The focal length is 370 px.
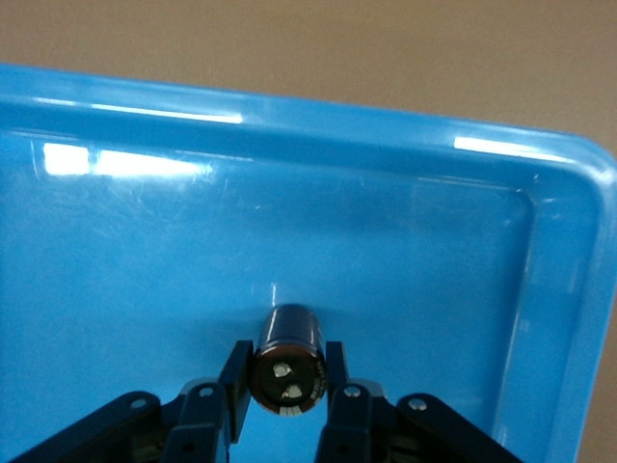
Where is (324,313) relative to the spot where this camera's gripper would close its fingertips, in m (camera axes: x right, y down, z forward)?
(0.017, -0.023, 0.025)

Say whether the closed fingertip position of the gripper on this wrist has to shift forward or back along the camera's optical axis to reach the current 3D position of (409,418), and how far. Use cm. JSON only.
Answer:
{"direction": "back", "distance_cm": 6.0}

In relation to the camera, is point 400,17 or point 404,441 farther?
point 400,17

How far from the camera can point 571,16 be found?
0.576ft

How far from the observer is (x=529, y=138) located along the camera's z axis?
0.149 meters

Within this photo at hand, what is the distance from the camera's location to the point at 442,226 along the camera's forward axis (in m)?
0.186

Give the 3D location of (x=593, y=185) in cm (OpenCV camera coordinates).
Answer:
(11.9, -2.1, 15.7)

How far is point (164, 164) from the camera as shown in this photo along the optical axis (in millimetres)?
173

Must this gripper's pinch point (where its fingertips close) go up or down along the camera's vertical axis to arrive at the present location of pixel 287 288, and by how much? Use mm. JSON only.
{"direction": "up", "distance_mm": 36}

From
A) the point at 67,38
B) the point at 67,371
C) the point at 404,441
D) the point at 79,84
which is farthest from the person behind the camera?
the point at 67,371

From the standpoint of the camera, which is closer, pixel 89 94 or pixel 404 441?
pixel 404 441

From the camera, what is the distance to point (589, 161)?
0.502ft

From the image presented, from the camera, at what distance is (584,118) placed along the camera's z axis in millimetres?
184

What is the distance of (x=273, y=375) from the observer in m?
0.144

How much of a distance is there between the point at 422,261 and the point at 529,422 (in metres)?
0.098

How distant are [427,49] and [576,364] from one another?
161 mm

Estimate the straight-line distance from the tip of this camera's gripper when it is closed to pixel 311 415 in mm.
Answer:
48

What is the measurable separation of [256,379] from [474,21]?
186 mm

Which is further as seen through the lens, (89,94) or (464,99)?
(464,99)

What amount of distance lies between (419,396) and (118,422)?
0.086 metres

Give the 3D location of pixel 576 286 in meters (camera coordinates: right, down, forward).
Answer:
(0.121, 0.023, 0.169)

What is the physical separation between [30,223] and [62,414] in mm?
98

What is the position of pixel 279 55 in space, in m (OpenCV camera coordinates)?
(-0.015, -0.083, 0.170)

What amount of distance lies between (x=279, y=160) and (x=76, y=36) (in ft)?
0.341

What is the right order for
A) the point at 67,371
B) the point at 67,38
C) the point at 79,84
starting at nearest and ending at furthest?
1. the point at 79,84
2. the point at 67,38
3. the point at 67,371

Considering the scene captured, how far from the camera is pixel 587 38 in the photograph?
177 mm

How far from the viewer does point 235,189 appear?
0.581 feet
